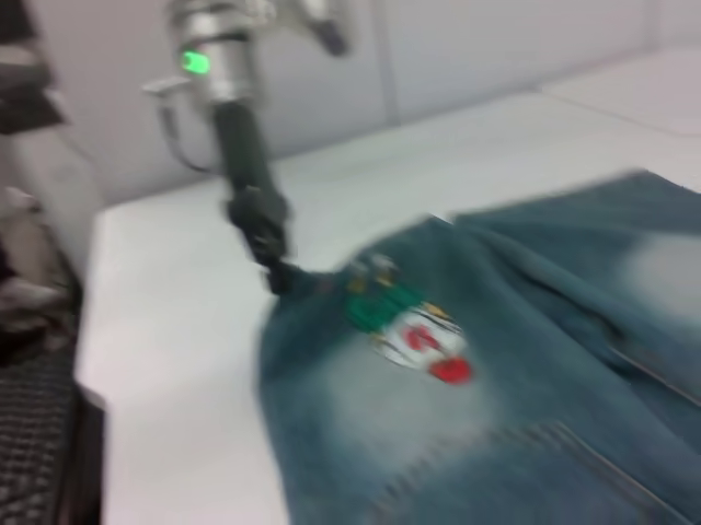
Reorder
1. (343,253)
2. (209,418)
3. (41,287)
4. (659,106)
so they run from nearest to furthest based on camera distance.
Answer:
(209,418) < (343,253) < (659,106) < (41,287)

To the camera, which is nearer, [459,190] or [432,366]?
[432,366]

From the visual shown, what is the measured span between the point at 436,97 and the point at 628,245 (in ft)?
1.534

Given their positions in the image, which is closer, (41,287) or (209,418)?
(209,418)

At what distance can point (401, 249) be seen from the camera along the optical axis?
55.8 cm

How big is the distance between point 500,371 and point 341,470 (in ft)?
0.379

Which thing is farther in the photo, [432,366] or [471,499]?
[432,366]

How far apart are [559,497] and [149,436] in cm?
24.7

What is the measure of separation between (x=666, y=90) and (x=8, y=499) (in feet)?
2.774

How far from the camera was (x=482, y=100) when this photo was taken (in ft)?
2.974

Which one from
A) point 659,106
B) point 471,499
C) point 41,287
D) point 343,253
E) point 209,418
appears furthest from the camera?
point 41,287

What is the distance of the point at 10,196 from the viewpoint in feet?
7.178

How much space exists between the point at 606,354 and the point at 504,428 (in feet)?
0.252

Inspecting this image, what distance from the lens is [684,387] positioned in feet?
1.146

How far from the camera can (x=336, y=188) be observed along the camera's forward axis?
28.53 inches

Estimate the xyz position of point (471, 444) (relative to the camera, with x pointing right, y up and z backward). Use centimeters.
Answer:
(6.1, -9.6, -35.4)

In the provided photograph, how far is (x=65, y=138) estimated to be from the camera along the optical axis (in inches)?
57.25

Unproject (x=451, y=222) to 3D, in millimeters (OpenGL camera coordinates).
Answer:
(83, 37, -583)

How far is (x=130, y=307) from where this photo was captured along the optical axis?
57.5 cm

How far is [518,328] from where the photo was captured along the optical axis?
1.406 ft

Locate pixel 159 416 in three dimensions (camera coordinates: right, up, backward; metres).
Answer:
(-0.129, -0.099, -0.433)

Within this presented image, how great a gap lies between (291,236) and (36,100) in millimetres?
1046

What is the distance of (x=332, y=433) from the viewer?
1.257 feet
